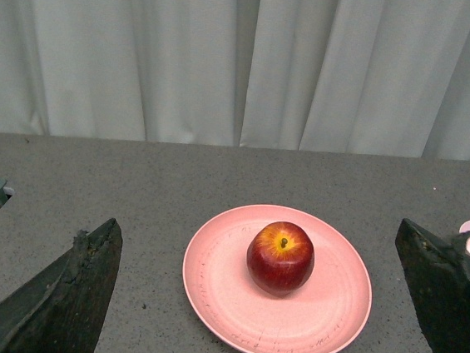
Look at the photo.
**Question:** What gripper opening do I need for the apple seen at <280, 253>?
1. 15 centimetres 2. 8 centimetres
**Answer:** 2.

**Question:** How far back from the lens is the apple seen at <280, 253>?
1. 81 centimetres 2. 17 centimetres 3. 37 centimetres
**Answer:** 3.

